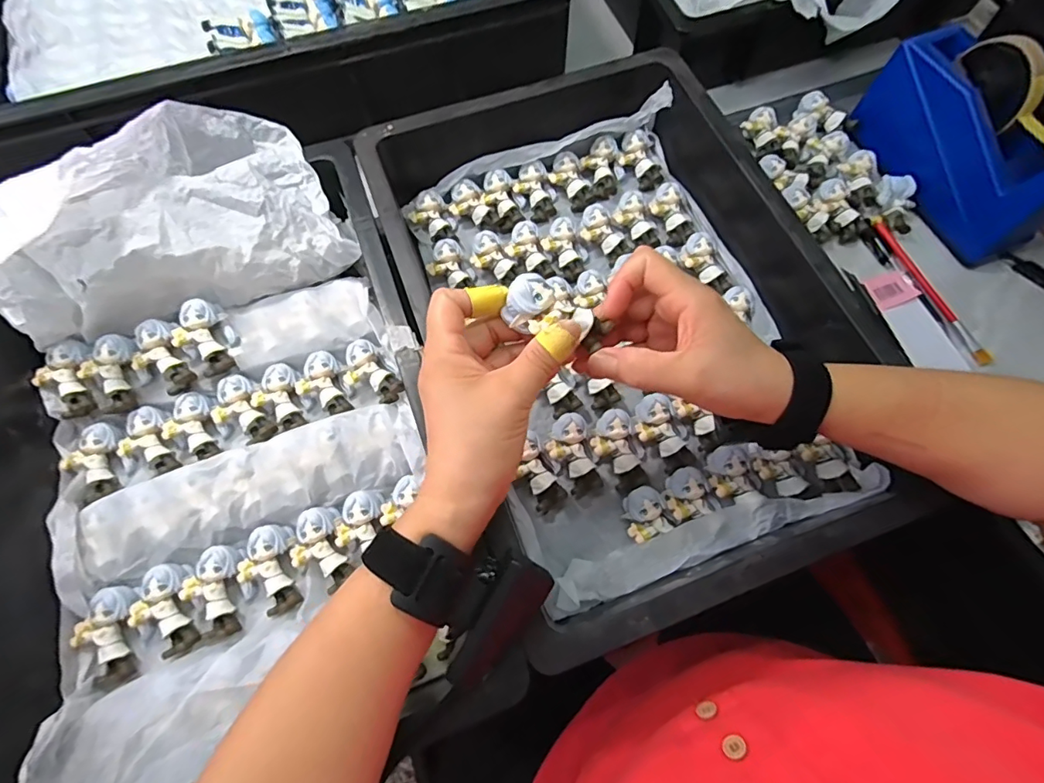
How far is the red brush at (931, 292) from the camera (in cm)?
46.1
